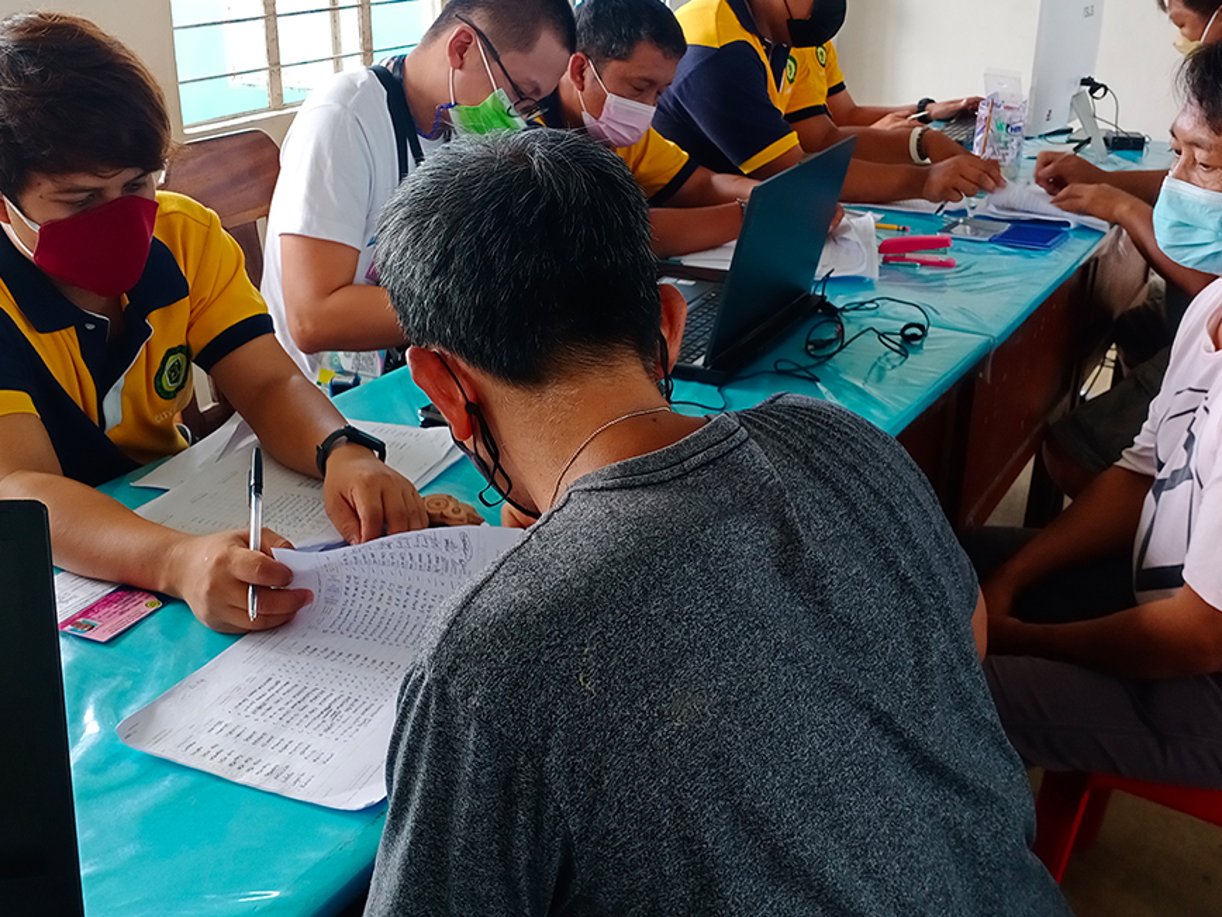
- the red face mask at (96, 244) z-depth (cm): 136
- the printed list document at (320, 672) physical width (cm): 19
- real length of the ballpoint pen at (255, 520) (cm): 14
